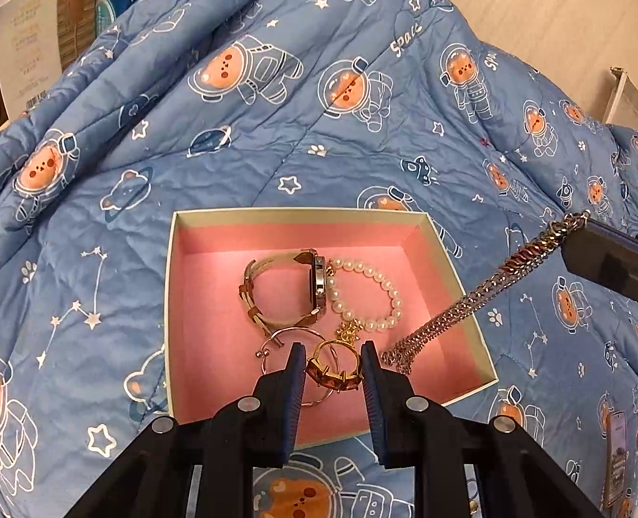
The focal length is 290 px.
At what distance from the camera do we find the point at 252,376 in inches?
6.93

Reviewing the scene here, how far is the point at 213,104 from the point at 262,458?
0.975 ft

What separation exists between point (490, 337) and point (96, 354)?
33.4 cm

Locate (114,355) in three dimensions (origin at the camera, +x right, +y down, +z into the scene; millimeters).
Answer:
(-138, 61, 151)

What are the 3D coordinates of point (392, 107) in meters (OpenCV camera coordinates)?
(0.094, -0.202, 0.337)

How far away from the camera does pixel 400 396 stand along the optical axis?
81 millimetres

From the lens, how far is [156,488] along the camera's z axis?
41 mm

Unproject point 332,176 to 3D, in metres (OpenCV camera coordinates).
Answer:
(0.014, -0.088, 0.299)

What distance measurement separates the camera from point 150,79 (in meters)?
0.207

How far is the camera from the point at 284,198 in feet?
0.879

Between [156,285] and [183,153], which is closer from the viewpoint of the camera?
[156,285]

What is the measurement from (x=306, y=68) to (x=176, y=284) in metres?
0.256

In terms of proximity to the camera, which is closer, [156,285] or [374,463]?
[374,463]

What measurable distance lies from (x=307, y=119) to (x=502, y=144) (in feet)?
1.163

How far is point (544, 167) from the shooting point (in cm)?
40.0

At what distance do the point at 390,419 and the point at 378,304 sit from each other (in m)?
0.161

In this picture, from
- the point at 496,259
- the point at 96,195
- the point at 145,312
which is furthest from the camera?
the point at 496,259

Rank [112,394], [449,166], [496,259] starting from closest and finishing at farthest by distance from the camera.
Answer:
[112,394] → [496,259] → [449,166]

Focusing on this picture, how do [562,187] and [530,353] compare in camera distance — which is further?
[562,187]

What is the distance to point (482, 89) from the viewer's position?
1.134ft

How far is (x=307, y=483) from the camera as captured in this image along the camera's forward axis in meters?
0.139

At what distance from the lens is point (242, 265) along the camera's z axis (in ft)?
0.721

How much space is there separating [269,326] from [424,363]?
0.410ft
